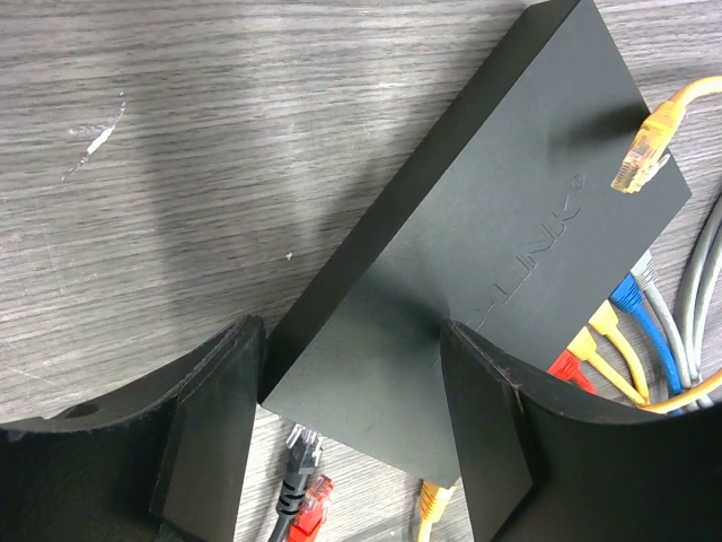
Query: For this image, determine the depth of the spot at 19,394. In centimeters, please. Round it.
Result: ~13 centimeters
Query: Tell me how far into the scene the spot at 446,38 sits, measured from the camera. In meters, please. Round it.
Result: ~0.14 meters
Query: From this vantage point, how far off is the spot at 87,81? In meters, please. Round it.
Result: ~0.11 meters
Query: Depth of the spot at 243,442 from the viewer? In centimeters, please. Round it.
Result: ~12 centimeters
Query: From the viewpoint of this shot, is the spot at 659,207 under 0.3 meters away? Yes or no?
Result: Yes
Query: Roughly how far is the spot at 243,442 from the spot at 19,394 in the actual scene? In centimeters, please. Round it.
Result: ~7 centimeters
